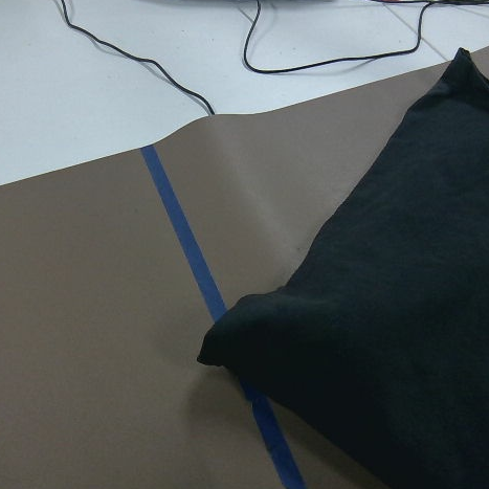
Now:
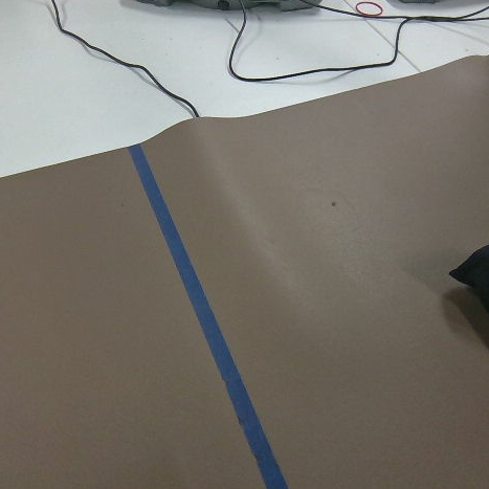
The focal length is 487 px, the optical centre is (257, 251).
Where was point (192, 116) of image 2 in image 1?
[207, 113]
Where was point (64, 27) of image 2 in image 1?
[72, 22]
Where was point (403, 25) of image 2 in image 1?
[425, 10]
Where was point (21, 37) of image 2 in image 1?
[28, 33]
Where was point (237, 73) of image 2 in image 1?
[252, 65]
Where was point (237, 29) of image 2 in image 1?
[251, 19]
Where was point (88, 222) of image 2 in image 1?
[100, 230]
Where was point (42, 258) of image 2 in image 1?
[52, 270]
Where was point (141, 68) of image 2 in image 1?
[153, 63]
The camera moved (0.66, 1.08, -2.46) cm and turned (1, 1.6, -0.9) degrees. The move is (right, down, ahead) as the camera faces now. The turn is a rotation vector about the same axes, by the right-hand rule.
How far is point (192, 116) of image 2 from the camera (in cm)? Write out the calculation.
In image 1: (207, 113)
Lens distortion: small
With the camera's turn undone = (207, 113) rotated by (-1, -1.6, 0.9) degrees = (196, 121)
Parallax in y = 121 - 116 = 5 px, too small to triangulate
Depth ≈ 58.0 cm
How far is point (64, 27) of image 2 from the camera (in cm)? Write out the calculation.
In image 1: (72, 22)
Lens distortion: small
With the camera's turn undone = (72, 22) rotated by (-1, -1.6, 0.9) degrees = (61, 27)
Parallax in x = 61 - 64 = -3 px, too small to triangulate
Depth ≈ 68.3 cm
